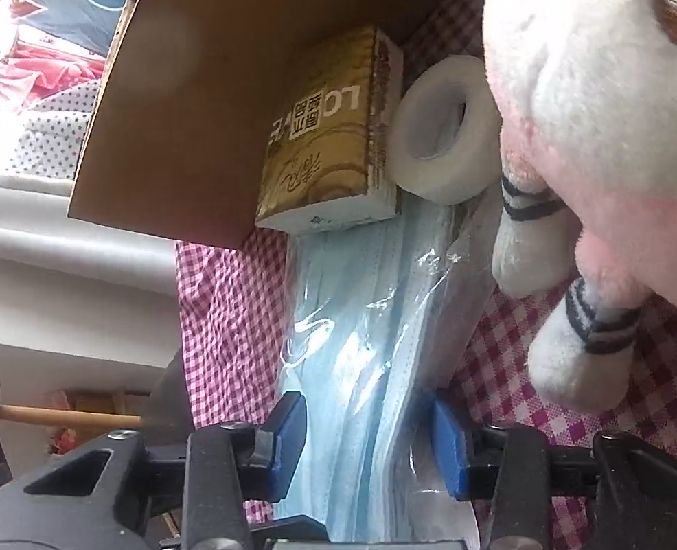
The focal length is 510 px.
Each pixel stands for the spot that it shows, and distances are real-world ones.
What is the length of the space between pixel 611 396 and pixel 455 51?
14.9 centimetres

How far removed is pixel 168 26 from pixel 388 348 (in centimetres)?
15.6

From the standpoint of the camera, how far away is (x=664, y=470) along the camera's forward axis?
0.068m

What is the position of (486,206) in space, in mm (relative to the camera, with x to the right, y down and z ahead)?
(44, -20, 147)

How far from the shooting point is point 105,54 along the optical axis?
1.813 meters

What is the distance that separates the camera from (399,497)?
0.129 m

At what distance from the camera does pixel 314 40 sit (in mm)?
207

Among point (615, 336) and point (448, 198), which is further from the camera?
point (448, 198)

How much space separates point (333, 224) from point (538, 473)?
5.26 inches

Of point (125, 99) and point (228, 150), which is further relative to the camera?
point (228, 150)

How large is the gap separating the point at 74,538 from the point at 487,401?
0.412 feet

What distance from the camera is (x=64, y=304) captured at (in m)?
1.119

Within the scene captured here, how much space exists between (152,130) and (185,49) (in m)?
0.050

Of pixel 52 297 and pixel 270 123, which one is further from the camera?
pixel 52 297

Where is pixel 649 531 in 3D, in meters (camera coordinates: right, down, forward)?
(0.041, 0.034, 0.053)

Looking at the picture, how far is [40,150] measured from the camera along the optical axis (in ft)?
4.352

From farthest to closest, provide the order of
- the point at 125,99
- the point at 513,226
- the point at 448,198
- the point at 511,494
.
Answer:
the point at 125,99 → the point at 448,198 → the point at 513,226 → the point at 511,494

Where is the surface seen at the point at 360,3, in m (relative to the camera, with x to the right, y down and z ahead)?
(0.008, -0.114, 0.194)

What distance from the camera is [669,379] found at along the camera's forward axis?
0.335 feet

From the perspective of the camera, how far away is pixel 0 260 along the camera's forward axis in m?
1.046

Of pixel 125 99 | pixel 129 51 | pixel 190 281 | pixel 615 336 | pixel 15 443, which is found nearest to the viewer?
pixel 615 336

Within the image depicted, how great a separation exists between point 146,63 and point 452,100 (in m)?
0.141

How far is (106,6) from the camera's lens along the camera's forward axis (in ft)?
5.347
